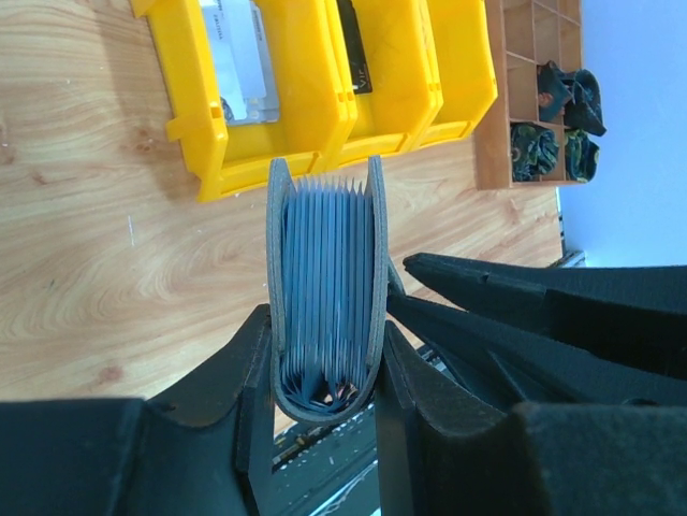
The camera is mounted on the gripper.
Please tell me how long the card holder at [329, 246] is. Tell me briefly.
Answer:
Maybe 6.3 cm.
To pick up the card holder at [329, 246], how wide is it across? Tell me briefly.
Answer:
Just about 3.0 cm.
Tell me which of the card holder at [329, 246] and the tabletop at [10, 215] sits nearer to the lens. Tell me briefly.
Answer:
The card holder, it seems.
